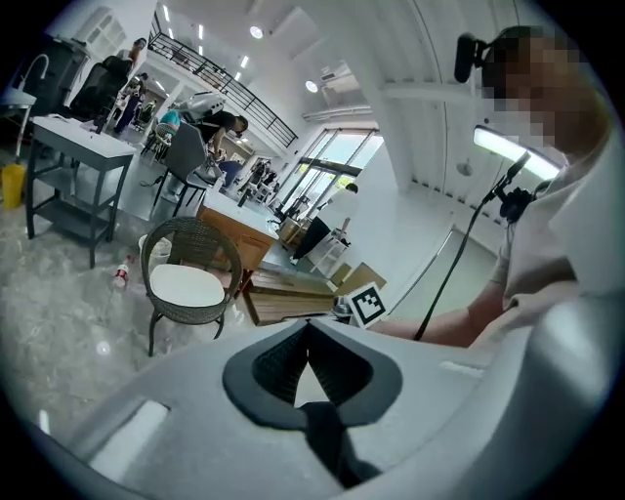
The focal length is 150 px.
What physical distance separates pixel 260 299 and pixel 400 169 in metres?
3.071

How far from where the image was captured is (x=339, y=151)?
4.963 metres

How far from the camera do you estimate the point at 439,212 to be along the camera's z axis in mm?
2200

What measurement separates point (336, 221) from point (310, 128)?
23.534ft

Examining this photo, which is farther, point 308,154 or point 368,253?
point 308,154

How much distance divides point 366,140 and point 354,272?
4665mm

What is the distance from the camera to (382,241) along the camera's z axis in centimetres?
277.5

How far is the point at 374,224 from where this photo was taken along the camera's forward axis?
2.981m

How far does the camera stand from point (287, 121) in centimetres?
601.0

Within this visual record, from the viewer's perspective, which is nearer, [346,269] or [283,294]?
[283,294]

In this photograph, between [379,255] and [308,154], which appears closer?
[379,255]

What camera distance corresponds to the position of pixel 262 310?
4.398 feet

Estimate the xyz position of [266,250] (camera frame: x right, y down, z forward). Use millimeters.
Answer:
(-377, 17, 1225)

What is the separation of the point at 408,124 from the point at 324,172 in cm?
384.7

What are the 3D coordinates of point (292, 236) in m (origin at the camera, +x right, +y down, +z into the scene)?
(-0.416, -0.273, 3.392)

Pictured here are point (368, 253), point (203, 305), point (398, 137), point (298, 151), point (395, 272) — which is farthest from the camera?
point (298, 151)

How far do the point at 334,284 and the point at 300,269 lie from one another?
97.6 centimetres

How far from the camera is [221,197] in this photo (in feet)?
3.483

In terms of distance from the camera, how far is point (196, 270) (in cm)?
78.2

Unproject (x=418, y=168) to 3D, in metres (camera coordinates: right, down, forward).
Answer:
(2.011, -1.494, 2.181)

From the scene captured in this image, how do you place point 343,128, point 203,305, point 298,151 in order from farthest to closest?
point 298,151
point 343,128
point 203,305

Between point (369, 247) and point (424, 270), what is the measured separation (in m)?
1.123

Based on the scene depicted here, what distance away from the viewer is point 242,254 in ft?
3.653
